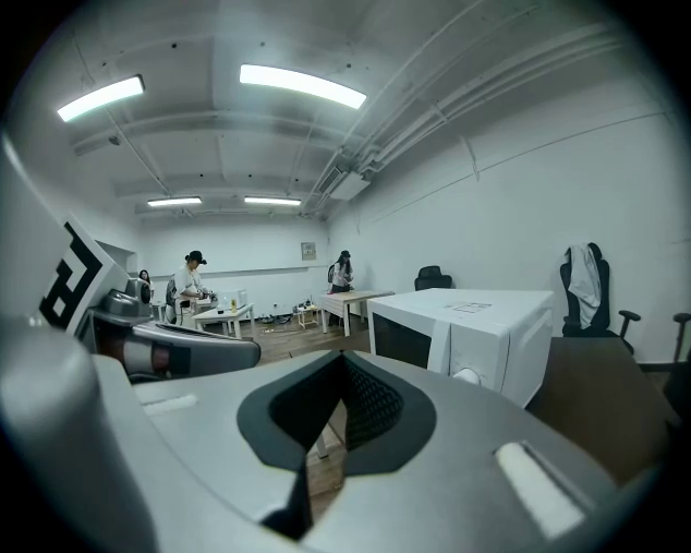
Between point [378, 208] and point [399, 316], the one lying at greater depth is point [378, 208].
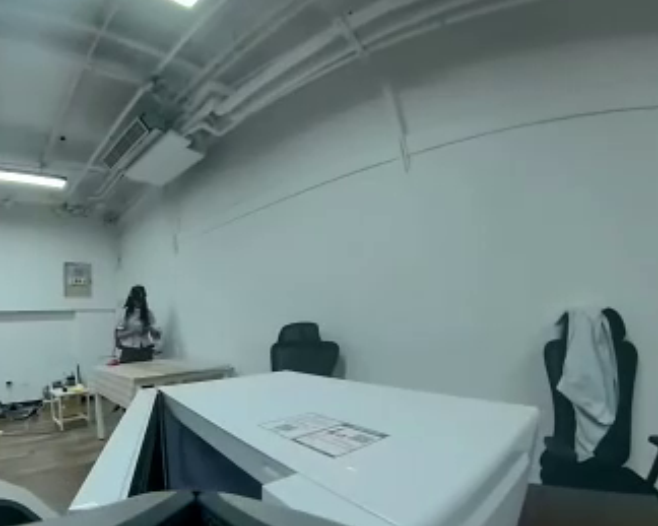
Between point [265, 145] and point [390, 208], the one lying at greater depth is point [265, 145].
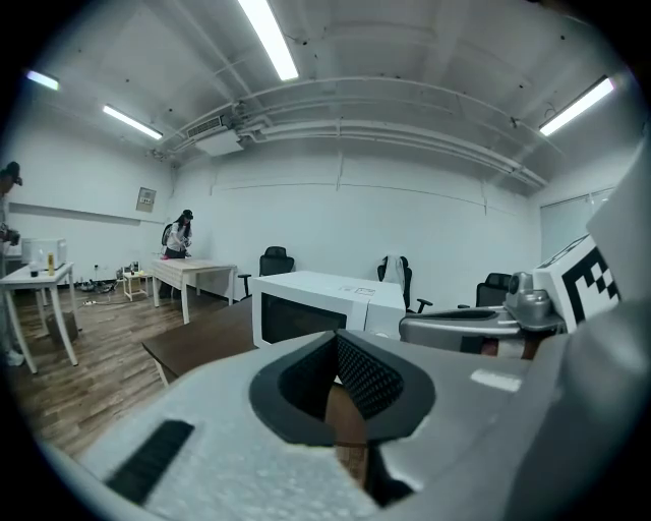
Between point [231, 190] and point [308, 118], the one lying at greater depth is point [231, 190].
